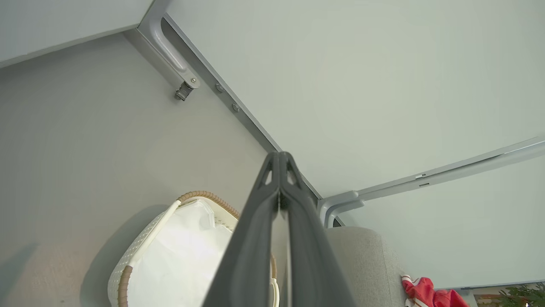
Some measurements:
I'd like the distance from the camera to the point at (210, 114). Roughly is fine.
717 millimetres

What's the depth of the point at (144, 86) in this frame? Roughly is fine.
559 millimetres

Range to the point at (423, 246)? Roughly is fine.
1014 millimetres

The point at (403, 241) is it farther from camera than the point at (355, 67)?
Yes

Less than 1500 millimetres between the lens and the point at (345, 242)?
Yes

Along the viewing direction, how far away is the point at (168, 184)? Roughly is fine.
516 millimetres

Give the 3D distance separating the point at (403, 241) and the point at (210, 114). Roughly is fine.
1099 millimetres

